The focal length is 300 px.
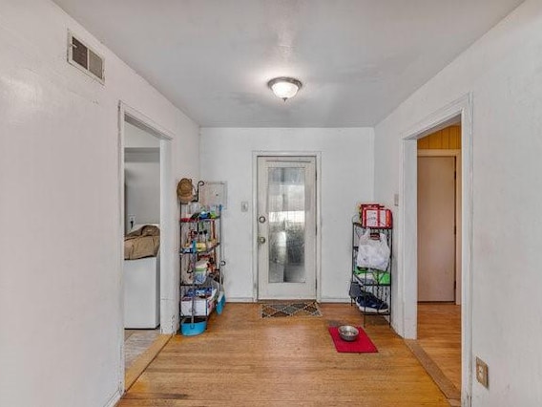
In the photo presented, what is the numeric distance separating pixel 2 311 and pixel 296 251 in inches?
125

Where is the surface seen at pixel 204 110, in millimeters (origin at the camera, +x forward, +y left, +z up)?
(3249, 713, 1005)

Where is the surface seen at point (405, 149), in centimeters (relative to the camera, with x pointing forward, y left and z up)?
(293, -135, 54)

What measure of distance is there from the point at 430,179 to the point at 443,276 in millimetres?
1304

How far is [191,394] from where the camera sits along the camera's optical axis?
217 cm

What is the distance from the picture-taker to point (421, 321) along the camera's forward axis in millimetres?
3348

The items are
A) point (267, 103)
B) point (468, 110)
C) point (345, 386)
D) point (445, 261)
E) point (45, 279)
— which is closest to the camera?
point (45, 279)

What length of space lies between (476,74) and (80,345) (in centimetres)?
279

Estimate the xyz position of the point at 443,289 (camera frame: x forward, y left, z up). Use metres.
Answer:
(3.86, -2.30, -1.14)

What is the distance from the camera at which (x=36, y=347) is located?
141 cm

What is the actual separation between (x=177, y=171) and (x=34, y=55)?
185 cm

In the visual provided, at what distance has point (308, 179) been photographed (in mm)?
4025

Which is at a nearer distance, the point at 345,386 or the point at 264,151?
the point at 345,386

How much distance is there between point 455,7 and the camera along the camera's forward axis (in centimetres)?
144

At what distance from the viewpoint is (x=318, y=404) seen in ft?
6.61

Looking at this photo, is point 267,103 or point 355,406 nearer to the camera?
point 355,406

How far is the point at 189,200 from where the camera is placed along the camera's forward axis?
10.8ft

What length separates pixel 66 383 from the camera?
1596mm

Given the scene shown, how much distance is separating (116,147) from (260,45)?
3.86 ft

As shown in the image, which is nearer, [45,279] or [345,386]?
[45,279]

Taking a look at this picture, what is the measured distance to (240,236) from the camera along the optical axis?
401 cm

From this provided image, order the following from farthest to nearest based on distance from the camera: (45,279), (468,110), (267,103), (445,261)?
(445,261)
(267,103)
(468,110)
(45,279)

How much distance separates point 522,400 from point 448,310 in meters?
2.43
